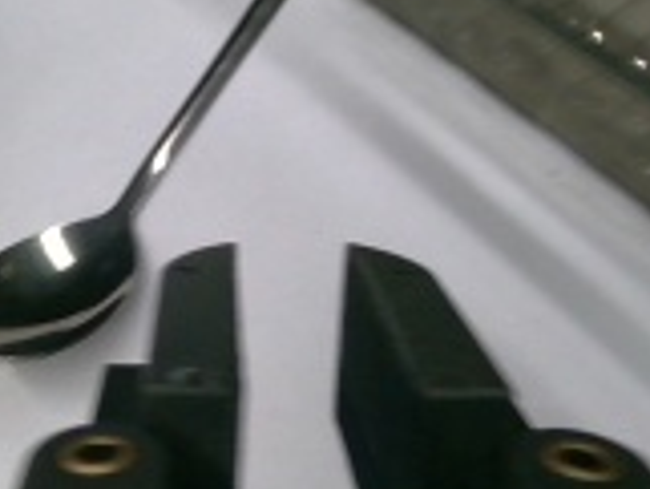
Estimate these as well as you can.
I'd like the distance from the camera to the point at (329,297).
7 inches from the camera.

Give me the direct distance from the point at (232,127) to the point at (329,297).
roughly 2 inches

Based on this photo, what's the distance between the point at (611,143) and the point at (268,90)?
3 inches

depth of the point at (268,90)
Around 9 inches.

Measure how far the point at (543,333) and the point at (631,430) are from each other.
It comes to 1 inch.

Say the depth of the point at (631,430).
The depth is 7 inches.

